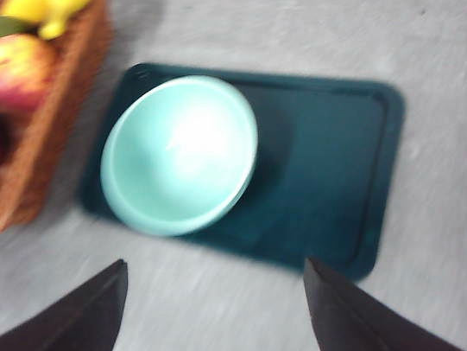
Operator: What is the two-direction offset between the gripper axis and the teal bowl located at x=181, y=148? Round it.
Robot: Left: 3 cm, down: 3 cm.
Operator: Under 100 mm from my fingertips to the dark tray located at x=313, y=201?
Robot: No.
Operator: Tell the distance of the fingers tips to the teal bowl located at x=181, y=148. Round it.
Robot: 23 cm.
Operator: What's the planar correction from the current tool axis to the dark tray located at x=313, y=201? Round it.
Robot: Right: 8 cm, down: 5 cm.
